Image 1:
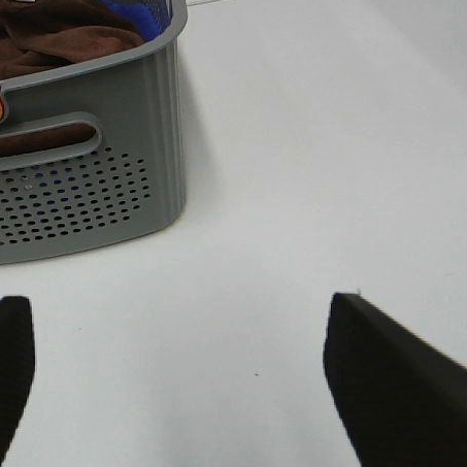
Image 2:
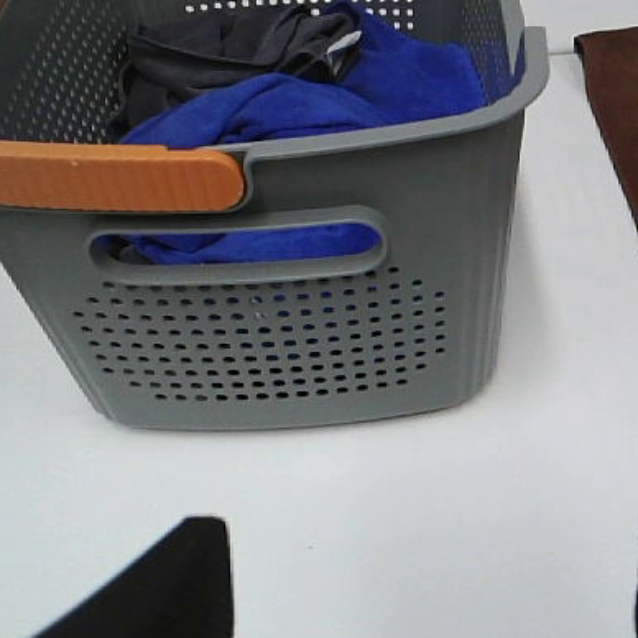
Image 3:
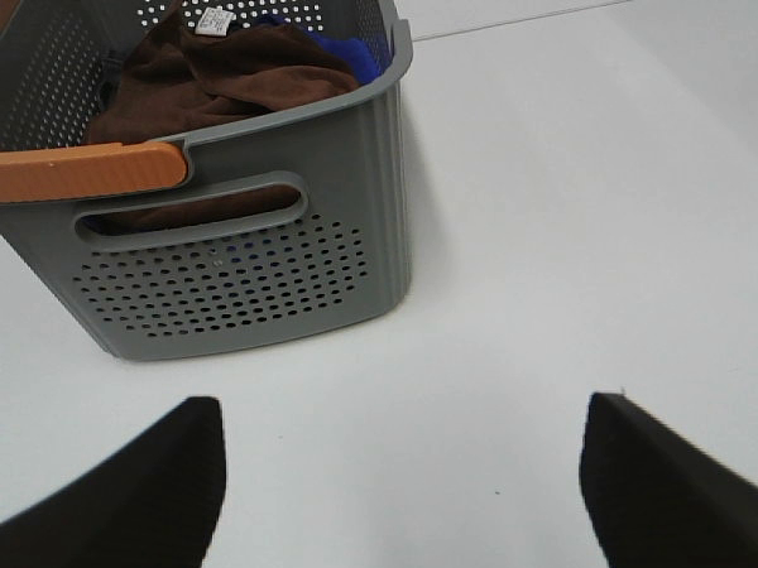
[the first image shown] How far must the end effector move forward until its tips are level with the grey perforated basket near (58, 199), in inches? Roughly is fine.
10 inches

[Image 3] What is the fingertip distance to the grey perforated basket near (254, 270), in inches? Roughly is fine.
11 inches

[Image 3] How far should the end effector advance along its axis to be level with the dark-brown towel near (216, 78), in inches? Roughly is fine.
17 inches

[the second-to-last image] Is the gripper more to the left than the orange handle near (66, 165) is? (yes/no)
no

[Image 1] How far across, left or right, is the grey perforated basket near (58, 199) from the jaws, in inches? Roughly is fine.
left 3 inches

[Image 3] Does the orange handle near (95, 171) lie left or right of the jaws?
left

